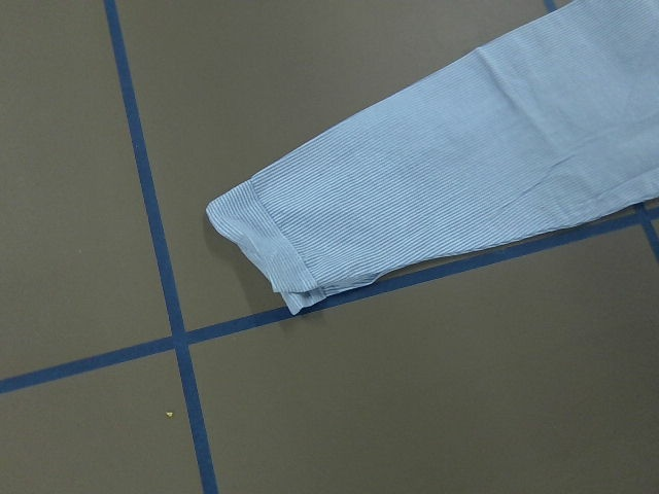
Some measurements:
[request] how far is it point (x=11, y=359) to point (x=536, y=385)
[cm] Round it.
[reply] Roughly 40 cm
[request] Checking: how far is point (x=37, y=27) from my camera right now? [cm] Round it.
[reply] Roughly 41 cm
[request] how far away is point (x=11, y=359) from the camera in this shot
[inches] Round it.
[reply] Roughly 14 in
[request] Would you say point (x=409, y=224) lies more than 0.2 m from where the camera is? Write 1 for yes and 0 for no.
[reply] 1
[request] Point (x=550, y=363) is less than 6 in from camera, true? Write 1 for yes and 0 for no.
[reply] 0
